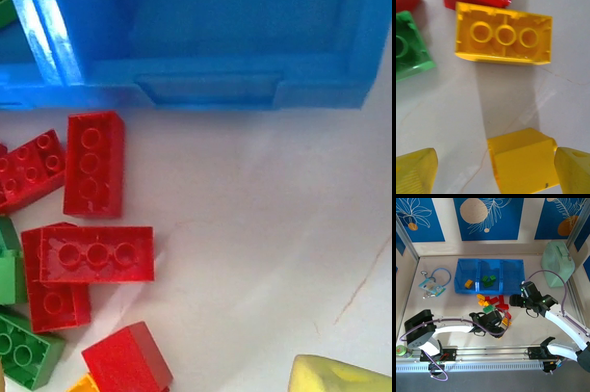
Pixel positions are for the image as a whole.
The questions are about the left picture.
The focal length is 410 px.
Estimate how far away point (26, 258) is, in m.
0.26
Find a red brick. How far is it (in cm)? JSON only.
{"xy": [128, 368], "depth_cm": 21.9}
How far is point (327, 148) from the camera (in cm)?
23.1
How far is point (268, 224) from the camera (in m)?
0.24
